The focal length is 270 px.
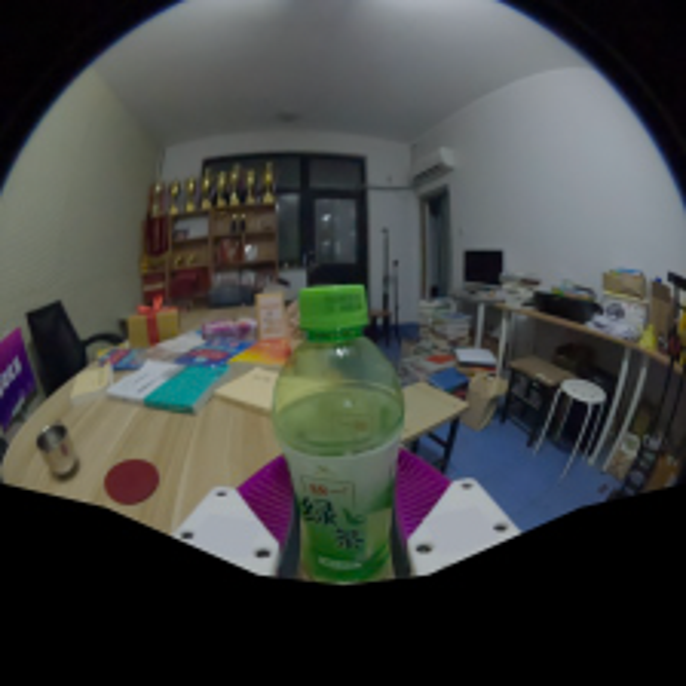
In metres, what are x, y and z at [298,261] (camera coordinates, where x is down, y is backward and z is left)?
(-1.013, -3.269, 0.586)

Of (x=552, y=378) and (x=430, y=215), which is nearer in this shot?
(x=552, y=378)

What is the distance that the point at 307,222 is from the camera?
317.7 cm

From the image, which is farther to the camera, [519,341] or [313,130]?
[313,130]

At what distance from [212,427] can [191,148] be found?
3905 millimetres

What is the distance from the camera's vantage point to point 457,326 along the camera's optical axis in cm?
196.2

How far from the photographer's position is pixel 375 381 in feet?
0.303

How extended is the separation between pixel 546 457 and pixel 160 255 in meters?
4.190

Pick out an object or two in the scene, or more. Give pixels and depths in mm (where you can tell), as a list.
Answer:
- wooden table (215, 430): 336 mm
- dark red coaster (133, 482)
- clear plastic bottle (338, 430)
- white stool (583, 390)
- black chair (56, 338)
- monitor (485, 277): 2240 mm

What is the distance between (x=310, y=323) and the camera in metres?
0.096

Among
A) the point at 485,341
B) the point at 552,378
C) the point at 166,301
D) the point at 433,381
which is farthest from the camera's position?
the point at 166,301

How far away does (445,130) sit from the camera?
233.1 cm

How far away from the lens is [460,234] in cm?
258.9

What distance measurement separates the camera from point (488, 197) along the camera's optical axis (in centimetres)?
201.9

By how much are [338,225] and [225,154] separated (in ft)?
6.211

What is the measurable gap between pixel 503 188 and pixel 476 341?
145.8 cm

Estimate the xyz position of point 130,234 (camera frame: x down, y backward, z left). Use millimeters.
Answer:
(-1203, -2049, 2407)

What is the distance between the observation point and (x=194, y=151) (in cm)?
242.9
